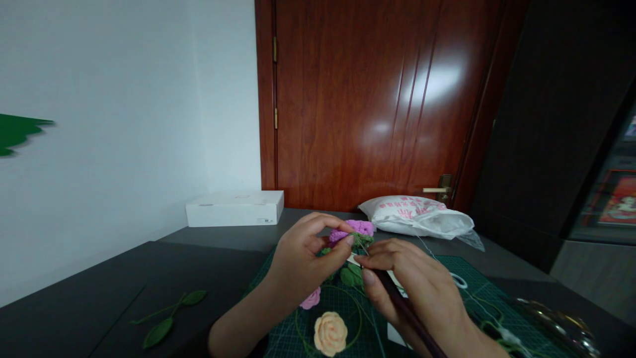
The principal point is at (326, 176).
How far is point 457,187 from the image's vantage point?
0.77 meters

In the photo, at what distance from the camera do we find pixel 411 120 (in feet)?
2.44

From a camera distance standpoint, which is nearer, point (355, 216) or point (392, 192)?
point (392, 192)

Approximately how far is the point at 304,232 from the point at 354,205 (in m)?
0.74

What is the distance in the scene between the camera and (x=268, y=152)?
85.0cm

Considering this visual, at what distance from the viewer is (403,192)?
2.710 feet

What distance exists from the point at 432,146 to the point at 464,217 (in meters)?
0.44

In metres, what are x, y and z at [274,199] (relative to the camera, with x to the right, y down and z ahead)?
(-0.236, 0.139, 0.719)

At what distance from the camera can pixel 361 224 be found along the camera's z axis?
207mm

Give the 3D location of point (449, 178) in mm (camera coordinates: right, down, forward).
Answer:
(606, 14, 772)

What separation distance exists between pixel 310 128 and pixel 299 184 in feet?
1.30

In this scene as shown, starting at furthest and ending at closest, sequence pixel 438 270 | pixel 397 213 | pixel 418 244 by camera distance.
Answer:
pixel 418 244 > pixel 397 213 > pixel 438 270

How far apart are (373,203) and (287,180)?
1.593 ft

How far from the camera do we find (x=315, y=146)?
2.696 feet

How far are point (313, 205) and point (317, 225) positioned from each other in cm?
74.3

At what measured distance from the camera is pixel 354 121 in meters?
0.77

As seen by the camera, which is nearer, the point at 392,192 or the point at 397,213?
the point at 397,213

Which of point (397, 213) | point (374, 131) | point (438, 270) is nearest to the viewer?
point (438, 270)

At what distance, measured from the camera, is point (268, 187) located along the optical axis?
90.8 cm

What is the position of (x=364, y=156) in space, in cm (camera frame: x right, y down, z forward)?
(19.6, -13.3, 80.7)

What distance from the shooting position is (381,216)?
21.19 inches

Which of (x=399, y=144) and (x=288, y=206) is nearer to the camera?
(x=399, y=144)

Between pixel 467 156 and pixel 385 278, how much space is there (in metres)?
0.89
